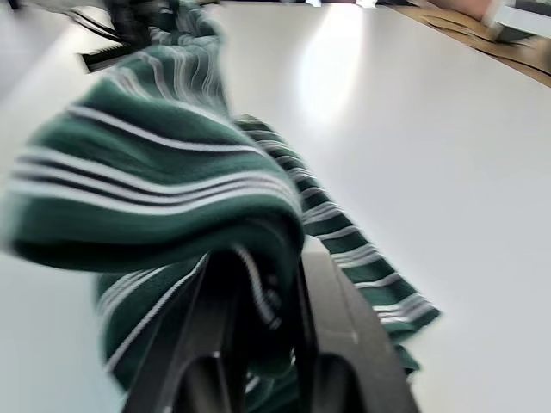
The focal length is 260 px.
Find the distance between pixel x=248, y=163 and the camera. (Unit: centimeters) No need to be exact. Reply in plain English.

Relative to the camera, pixel x=248, y=163 sits at a depth of 7 cm.

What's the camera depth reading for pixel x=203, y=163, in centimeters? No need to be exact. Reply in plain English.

Measured from the camera, pixel x=203, y=163 is 7 cm away.

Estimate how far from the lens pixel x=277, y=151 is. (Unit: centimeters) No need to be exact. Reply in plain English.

Pixel x=277, y=151 appears at a camera distance of 24 cm.

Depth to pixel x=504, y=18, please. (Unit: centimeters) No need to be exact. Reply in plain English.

The camera sees pixel x=504, y=18 at a depth of 43 cm.

